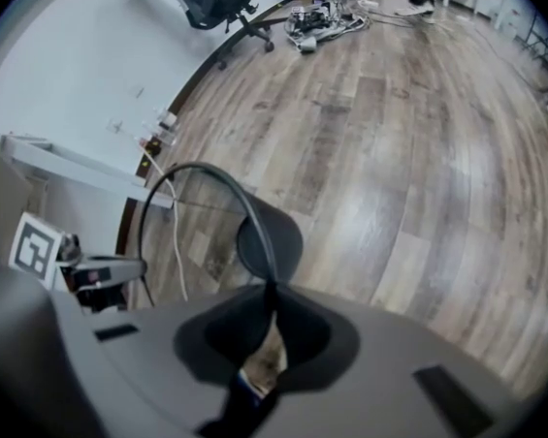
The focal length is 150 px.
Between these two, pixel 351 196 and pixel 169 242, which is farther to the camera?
pixel 169 242

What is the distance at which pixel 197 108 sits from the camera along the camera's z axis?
2.374ft

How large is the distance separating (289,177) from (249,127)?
0.293 metres

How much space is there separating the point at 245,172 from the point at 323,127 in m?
0.287

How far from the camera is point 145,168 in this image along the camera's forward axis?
0.807 meters

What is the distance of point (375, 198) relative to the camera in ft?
1.005

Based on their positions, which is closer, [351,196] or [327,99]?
[351,196]

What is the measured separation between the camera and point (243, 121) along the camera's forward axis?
1.710 ft

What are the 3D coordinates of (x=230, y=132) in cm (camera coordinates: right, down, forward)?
(-18.4, -36.6, 54.1)

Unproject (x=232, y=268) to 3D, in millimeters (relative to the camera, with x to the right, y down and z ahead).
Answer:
(-129, 156, 431)

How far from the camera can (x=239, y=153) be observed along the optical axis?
49.6cm

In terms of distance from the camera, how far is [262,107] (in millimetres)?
498

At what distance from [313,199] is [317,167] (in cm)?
9.2

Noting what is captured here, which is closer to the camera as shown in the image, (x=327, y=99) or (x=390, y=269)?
(x=390, y=269)

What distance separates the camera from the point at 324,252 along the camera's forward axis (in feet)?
1.101

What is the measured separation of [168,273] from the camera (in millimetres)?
559

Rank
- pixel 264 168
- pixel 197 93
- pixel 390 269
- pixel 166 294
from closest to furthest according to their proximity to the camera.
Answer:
pixel 390 269, pixel 264 168, pixel 166 294, pixel 197 93

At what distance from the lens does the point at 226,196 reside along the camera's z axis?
1.591 feet

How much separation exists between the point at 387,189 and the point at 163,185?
98.9cm

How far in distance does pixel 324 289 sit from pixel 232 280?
0.271 m

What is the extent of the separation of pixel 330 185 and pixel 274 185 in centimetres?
15.9

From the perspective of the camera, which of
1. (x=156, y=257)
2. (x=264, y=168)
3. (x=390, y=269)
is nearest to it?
(x=390, y=269)

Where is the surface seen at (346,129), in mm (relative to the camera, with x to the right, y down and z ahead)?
(213, -260, 357)
